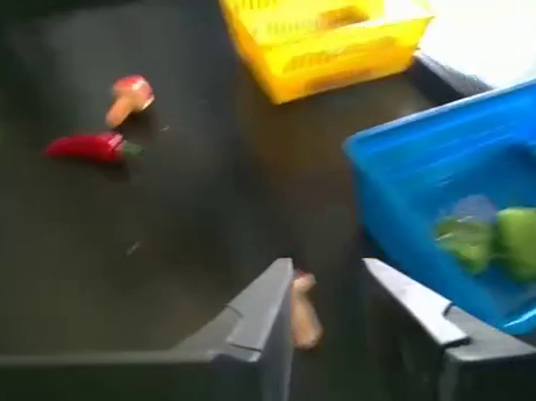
The side offset from the fingertips to the blue basket seen at (477,221) works out to 8.8 cm right.
Moving straight along its axis, the tool tip reaches the level of the blue basket seen at (477,221) after 9.7 cm.
